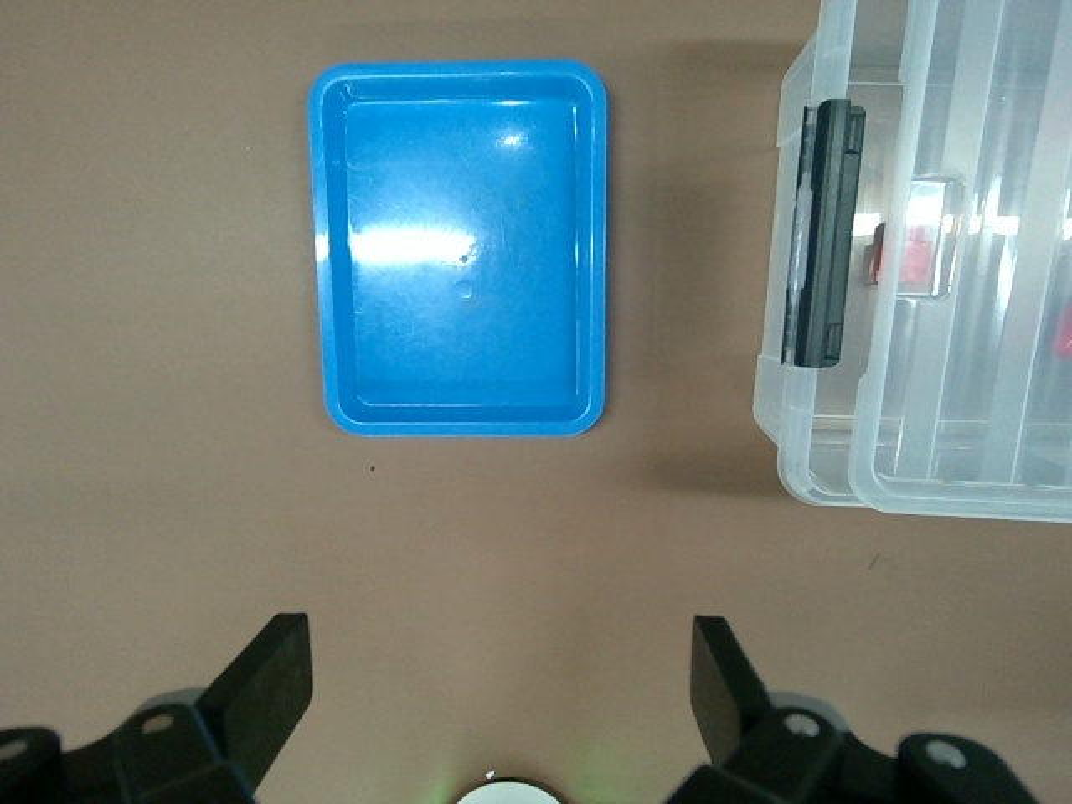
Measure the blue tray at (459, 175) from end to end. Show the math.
Real size ≈ 33.1 cm
Edges: (457, 64), (457, 434)
Apparent size = 434 − 64 = 370 px
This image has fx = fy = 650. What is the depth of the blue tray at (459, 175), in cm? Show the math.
Distance = focal length × real size / apparent size = 650 × 33.1 / 370 = 58.1 cm
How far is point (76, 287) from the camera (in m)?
0.630
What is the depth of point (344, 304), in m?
0.617
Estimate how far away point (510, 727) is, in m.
0.710
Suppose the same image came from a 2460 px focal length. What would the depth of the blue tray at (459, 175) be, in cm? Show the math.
Distance = focal length × real size / apparent size = 2460 × 33.1 / 370 = 220.1 cm
